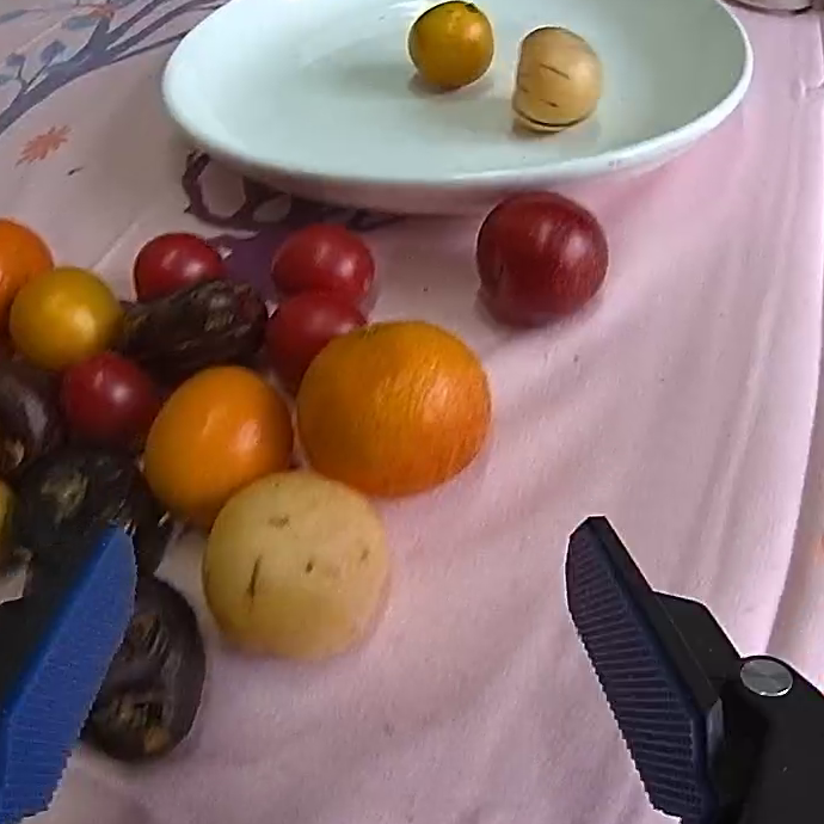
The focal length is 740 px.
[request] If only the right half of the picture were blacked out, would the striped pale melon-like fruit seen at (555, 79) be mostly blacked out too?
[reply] Yes
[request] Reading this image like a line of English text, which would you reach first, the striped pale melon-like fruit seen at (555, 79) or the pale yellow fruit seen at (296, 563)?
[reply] The pale yellow fruit
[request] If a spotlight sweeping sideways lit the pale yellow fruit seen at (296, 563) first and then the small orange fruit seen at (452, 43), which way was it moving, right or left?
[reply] Right
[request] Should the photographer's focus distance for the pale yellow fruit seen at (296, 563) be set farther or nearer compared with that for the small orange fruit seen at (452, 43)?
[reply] Nearer
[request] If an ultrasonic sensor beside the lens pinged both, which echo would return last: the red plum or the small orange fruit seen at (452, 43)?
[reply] The small orange fruit
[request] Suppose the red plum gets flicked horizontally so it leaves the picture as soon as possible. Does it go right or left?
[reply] Right
